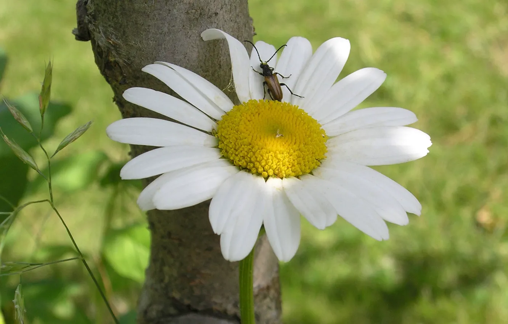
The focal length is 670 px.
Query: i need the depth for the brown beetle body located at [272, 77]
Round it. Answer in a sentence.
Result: Relative to the camera, the brown beetle body located at [272, 77] sits at a depth of 11cm.
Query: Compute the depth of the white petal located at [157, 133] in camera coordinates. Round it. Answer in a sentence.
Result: The depth of the white petal located at [157, 133] is 10cm.
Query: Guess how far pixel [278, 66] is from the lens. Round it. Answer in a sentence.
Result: Pixel [278, 66] lies at roughly 11cm from the camera.
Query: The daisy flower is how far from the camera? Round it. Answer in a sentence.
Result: Looking through the camera, the daisy flower is about 10cm away.
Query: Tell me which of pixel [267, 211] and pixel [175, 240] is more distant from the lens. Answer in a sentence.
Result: Of pixel [267, 211] and pixel [175, 240], the one with the larger depth is pixel [175, 240].
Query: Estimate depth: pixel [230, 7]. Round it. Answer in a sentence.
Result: Along the camera's viewing axis, pixel [230, 7] is 11cm out.
